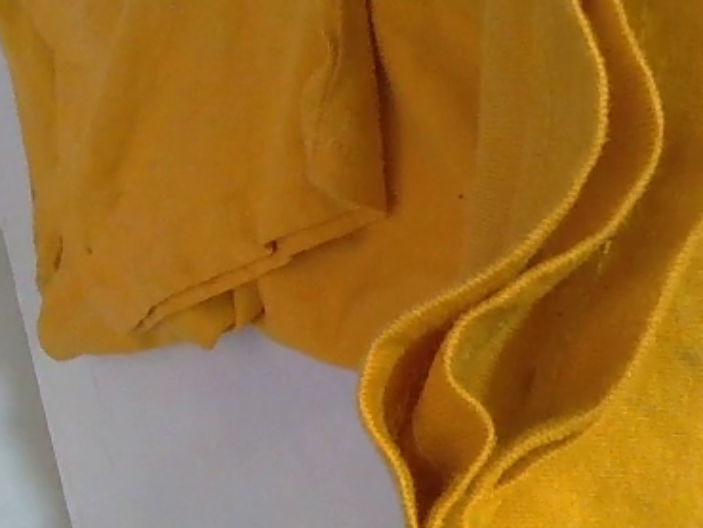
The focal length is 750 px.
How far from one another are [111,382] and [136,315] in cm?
10.3

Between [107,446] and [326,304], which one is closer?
[326,304]

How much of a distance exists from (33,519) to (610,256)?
415mm

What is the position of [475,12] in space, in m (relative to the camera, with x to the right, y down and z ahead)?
(0.026, -0.053, 0.160)

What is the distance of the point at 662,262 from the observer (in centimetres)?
12.1

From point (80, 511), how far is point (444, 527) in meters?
0.381

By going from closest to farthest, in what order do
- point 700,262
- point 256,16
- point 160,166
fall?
point 700,262 < point 256,16 < point 160,166

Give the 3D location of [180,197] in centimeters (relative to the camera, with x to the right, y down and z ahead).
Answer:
(-5.2, -2.0, 23.6)

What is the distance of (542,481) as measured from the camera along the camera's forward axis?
0.137 metres

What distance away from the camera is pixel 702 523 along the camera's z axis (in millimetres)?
128

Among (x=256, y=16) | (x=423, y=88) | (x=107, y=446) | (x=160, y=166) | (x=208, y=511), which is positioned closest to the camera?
(x=423, y=88)

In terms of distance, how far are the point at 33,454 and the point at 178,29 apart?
30.4 cm

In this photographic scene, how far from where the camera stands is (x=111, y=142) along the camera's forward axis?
0.260 m

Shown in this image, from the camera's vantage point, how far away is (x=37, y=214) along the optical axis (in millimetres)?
344

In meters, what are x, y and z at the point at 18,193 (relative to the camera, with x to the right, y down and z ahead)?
(-0.159, -0.033, 0.375)

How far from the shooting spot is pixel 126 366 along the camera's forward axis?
13.25 inches

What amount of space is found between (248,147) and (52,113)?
14.1 cm

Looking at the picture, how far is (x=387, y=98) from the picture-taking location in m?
0.185

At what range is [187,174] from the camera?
0.233 metres

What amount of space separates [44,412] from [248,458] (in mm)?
209

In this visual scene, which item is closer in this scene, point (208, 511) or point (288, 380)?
point (288, 380)

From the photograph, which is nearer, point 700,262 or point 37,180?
point 700,262

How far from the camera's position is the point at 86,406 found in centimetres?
37.8
